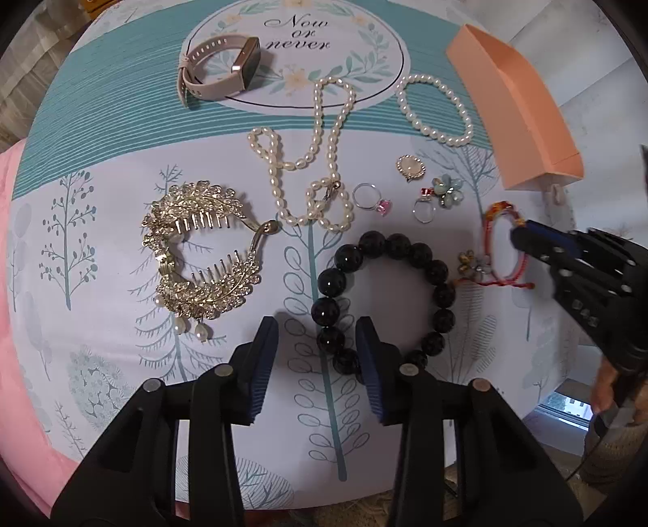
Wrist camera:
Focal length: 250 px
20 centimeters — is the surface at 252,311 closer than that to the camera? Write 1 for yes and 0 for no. 1
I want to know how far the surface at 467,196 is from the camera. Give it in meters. Roughly 0.156 meters.
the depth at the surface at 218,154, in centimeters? It's roughly 13.5 centimeters from the lens.
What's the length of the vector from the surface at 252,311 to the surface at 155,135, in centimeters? I'd say 13.6 centimeters.
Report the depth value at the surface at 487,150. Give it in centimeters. Roughly 16.5 centimeters from the viewpoint.
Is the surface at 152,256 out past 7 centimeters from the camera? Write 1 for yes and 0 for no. 1
